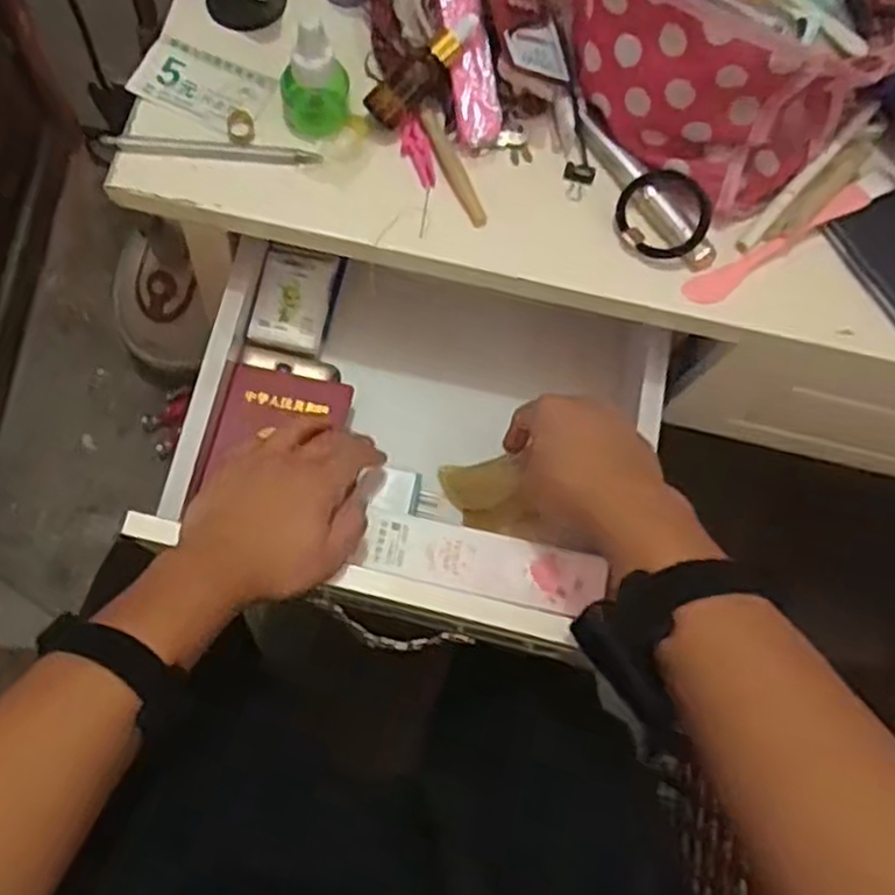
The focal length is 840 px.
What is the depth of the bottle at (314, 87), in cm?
51.5
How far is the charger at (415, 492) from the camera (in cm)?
60.5
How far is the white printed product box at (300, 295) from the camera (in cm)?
63.6
